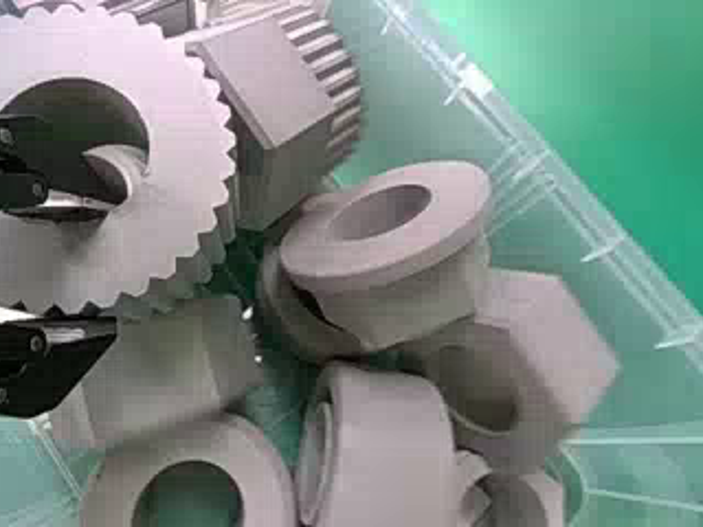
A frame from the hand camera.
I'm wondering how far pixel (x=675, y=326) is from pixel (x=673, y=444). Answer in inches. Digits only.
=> 3
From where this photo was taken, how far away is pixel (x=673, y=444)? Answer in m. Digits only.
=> 0.24
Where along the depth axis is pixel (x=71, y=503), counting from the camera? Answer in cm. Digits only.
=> 23
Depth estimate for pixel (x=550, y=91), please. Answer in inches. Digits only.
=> 18
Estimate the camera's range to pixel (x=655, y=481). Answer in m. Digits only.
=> 0.26
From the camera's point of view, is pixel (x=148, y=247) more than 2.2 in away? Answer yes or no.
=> Yes
